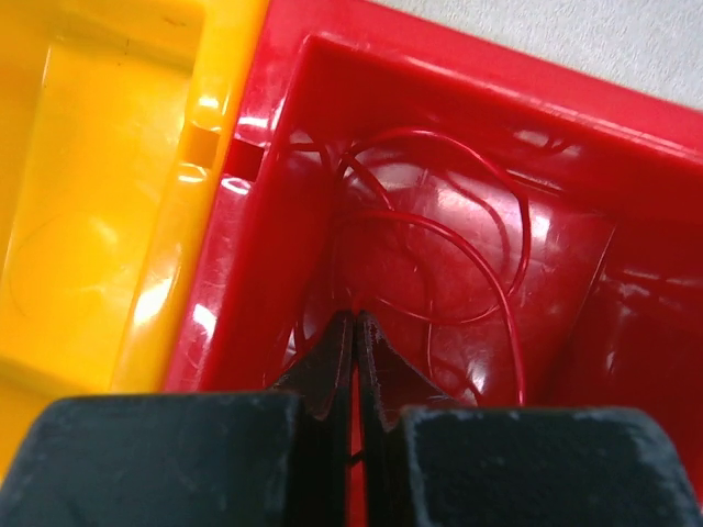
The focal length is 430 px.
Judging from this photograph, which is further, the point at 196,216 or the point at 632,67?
the point at 632,67

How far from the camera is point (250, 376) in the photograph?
12.3cm

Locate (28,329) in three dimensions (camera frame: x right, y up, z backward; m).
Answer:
(-0.139, -0.025, -0.178)

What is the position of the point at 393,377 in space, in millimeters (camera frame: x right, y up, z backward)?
(7, -22, -87)

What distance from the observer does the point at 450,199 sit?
15.5 centimetres

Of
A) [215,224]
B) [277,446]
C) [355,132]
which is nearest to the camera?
[277,446]

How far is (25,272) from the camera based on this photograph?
175mm

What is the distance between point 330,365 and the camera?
95mm

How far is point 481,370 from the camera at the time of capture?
0.162 metres

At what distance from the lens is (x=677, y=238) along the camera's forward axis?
0.113 metres

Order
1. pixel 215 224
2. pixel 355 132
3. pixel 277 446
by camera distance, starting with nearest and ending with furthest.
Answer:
pixel 277 446
pixel 215 224
pixel 355 132

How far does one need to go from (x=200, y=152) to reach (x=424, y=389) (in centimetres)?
6.4

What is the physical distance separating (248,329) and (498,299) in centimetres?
9.4

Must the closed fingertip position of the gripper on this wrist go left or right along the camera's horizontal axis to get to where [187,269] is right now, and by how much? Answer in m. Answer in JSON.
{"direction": "left", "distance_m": 0.034}

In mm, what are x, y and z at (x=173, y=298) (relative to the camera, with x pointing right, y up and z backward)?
(-39, -6, -90)

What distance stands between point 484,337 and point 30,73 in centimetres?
19.4

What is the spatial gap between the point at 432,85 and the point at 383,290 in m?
0.091

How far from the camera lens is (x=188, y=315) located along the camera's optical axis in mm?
90

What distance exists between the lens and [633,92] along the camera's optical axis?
0.252 ft

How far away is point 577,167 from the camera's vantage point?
0.107 m

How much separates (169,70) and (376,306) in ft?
0.380

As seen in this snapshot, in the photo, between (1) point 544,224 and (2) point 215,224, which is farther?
(1) point 544,224

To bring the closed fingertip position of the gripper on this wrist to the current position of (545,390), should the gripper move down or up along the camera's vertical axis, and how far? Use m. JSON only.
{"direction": "down", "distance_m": 0.026}

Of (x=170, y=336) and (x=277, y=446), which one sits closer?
(x=277, y=446)

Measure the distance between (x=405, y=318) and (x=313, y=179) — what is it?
6.8 centimetres

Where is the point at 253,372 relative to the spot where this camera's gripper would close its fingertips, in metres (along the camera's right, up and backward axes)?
(-0.030, -0.012, 0.025)

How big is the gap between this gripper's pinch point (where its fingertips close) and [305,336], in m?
0.026
